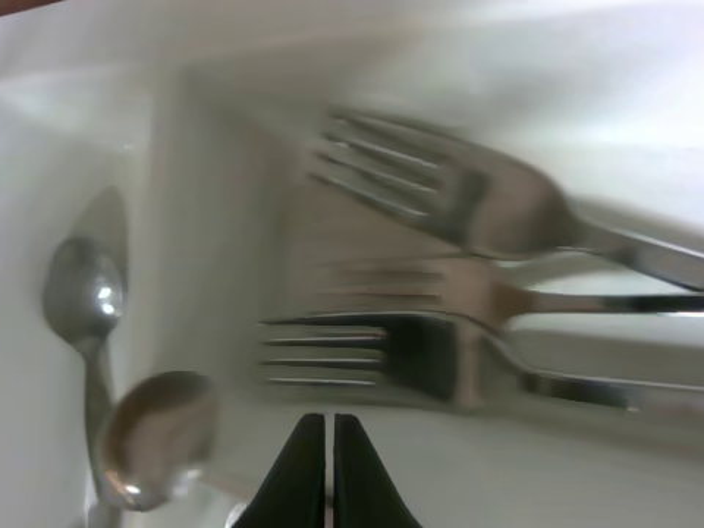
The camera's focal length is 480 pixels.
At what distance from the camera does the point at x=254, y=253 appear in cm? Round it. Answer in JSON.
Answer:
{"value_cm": 15}
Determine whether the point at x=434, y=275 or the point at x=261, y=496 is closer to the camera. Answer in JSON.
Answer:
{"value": "point at x=261, y=496"}
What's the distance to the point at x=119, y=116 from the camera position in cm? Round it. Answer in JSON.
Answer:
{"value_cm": 15}
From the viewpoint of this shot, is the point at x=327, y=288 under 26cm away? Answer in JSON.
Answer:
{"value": true}
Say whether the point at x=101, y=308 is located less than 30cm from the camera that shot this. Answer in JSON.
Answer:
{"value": true}
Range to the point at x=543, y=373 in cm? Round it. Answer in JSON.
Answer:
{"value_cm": 12}
